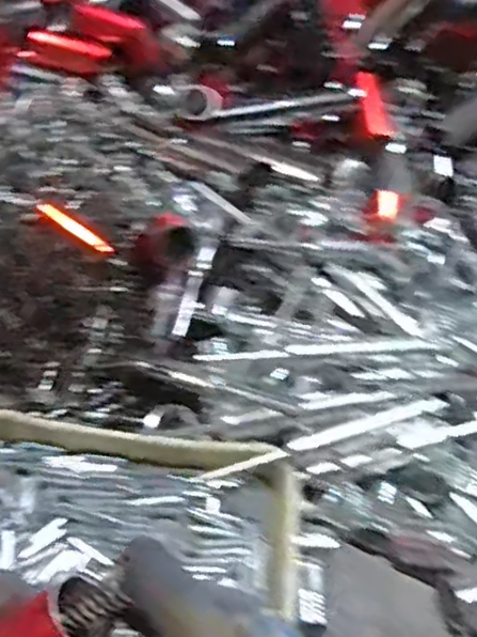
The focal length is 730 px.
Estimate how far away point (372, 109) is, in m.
0.618
